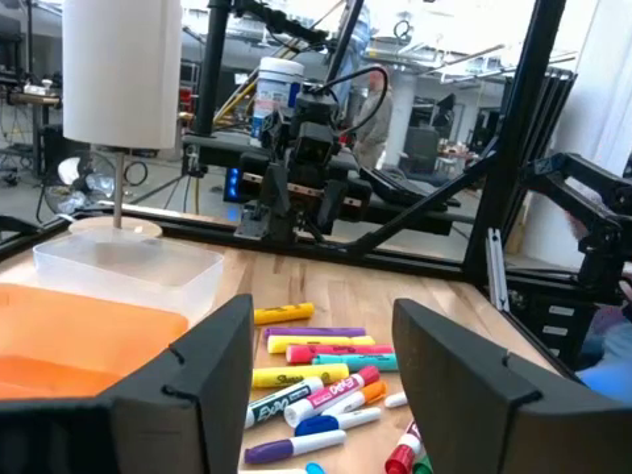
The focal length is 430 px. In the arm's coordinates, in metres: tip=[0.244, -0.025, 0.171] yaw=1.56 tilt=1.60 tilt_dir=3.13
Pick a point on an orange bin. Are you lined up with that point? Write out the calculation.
Orange bin: at (15, 342)
Spot straight below the gripper: below the picture
Error right in the picture ≈ -0.235 m
Error up in the picture ≈ 0.233 m
Picture right, in the arm's axes = (cos(yaw), sin(yaw)) = (cos(1.56), sin(1.56)) = (0.011, 1.000)
Picture up, in the arm's axes = (-sin(yaw), cos(yaw)) = (-1.000, 0.011)
Move = error right × picture right + error up × picture up = -0.235 × (0.011, 1.000) + 0.233 × (-1.000, 0.011) = (-0.236, -0.232) m
New position = tip + move = (0.244, -0.025) + (-0.236, -0.232) = (0.008, -0.257) m
Length of the move = √((-0.236)² + (-0.232)²) = 0.331 m
Lined up (within 0.02 m)? 0.331 ≥ 0.02, so no
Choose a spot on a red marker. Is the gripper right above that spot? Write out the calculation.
Red marker: at (407, 452)
Spot straight below the gripper: below the picture
Error right in the picture ≈ 0.095 m
Error up in the picture ≈ 0.134 m
Picture right, in the arm's axes = (cos(yaw), sin(yaw)) = (cos(1.56), sin(1.56)) = (0.011, 1.000)
Picture up, in the arm's axes = (-sin(yaw), cos(yaw)) = (-1.000, 0.011)
Move = error right × picture right + error up × picture up = 0.095 × (0.011, 1.000) + 0.134 × (-1.000, 0.011) = (-0.133, 0.096) m
New position = tip + move = (0.244, -0.025) + (-0.133, 0.096) = (0.111, 0.071) m
Length of the move = √((-0.133)² + 0.096²) = 0.164 m
Lined up (within 0.02 m)? 0.164 ≥ 0.02, so no
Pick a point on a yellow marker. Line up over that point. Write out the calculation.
Yellow marker: at (273, 377)
Spot straight below the gripper: below the picture
Error right in the picture ≈ 0.000 m
Error up in the picture ≈ 0.213 m
Picture right, in the arm's axes = (cos(yaw), sin(yaw)) = (cos(1.56), sin(1.56)) = (0.011, 1.000)
Picture up, in the arm's axes = (-sin(yaw), cos(yaw)) = (-1.000, 0.011)
Move = error right × picture right + error up × picture up = 0.000 × (0.011, 1.000) + 0.213 × (-1.000, 0.011) = (-0.213, 0.002) m
New position = tip + move = (0.244, -0.025) + (-0.213, 0.002) = (0.031, -0.023) m
Length of the move = √((-0.213)² + 0.002²) = 0.213 m
Lined up before the move (within 0.02 m)? 0.213 ≥ 0.02, so no
